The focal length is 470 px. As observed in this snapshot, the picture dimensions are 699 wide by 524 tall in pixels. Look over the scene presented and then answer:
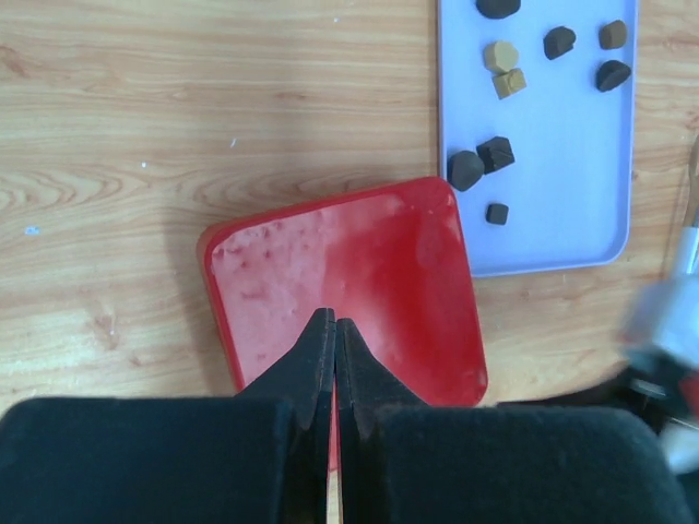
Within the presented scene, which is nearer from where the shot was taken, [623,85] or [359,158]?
[359,158]

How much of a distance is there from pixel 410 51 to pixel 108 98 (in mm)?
234

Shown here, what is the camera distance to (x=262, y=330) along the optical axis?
298 millimetres

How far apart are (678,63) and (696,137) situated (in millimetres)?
83

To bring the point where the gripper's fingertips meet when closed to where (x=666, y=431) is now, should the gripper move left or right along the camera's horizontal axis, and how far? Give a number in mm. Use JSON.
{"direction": "right", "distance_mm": 151}

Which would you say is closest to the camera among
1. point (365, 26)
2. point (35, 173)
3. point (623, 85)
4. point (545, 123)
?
point (35, 173)

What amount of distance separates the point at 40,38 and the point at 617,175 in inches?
20.09

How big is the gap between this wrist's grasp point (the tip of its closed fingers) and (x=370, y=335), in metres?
0.180

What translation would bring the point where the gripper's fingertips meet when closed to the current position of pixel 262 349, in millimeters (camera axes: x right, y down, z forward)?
(-51, 36, 150)

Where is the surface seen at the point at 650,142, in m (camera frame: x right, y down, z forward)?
(0.319, -0.127, 0.505)

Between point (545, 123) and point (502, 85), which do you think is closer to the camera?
point (502, 85)

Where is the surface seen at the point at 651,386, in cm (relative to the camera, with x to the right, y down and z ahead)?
(12.6, 5.2, 19.7)

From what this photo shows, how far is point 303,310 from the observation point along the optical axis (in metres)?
0.306

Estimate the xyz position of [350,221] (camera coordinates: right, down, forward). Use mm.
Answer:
(0, -27, 312)

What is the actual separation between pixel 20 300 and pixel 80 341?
0.149 ft

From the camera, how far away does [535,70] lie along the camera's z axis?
1.431 feet

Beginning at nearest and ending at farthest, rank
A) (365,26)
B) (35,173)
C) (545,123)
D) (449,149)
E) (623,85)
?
(35,173)
(365,26)
(449,149)
(545,123)
(623,85)

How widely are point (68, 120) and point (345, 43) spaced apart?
0.208 metres

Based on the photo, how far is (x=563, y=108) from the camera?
17.81 inches

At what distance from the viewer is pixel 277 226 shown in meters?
0.294

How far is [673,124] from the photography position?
516mm

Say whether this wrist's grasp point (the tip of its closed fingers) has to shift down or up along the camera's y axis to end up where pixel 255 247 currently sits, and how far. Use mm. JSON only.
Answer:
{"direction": "up", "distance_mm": 29}

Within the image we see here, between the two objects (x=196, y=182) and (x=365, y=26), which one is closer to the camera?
(x=196, y=182)

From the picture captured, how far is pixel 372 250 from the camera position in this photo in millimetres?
320

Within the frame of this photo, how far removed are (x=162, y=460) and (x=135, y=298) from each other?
12.93 inches

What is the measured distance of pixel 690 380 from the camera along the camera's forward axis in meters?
0.181

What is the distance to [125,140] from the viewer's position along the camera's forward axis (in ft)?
1.036
